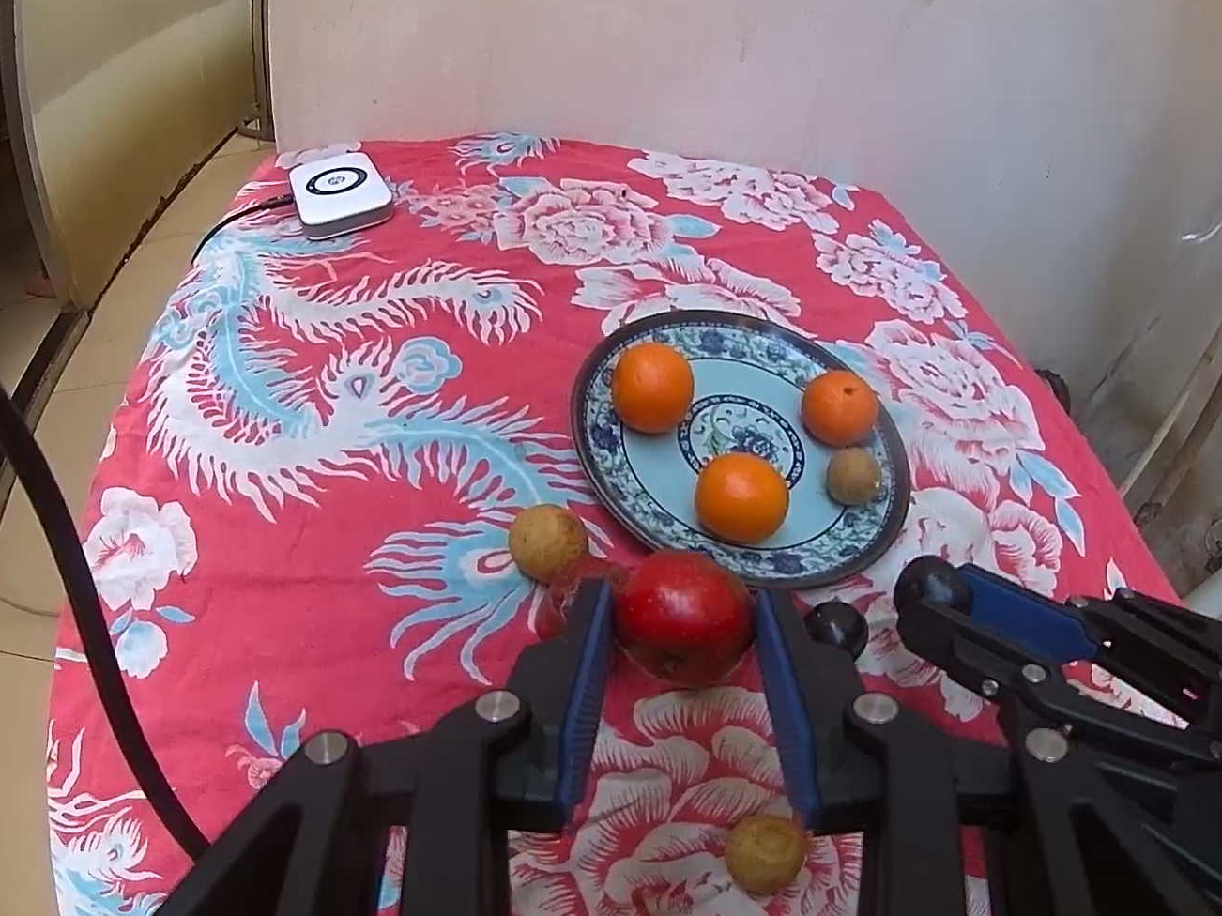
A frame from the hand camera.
- Is the red fruit at (684, 623) less than 0.012 metres wide? (Y/N)
- N
- Which horizontal direction does the yellowish fruit at (549, 535) take toward the dark fruit at (835, 623) in this image, right or left?
- Right
- So if the blue patterned plate at (752, 370) were to go to where the red floral cloth at (335, 424) is, what's that move in the camera's left/right, up/down and forward/back? Round it.
- Left by 0.18 metres / down by 0.03 metres / back by 0.07 metres
- From the red fruit at (684, 623), in which camera directions and by how much does the yellowish fruit at (549, 535) lie? Left/right, up/down, forward/back please. Round it.
- Left by 0.04 metres / up by 0.01 metres / forward by 0.06 metres
- To head to the dark fruit at (835, 623), should the red floral cloth at (335, 424) move down or up in the image?
- Down
- Does the dark fruit at (835, 623) have to move farther from or closer to the camera to get to the blue patterned plate at (752, 370)?
- Farther
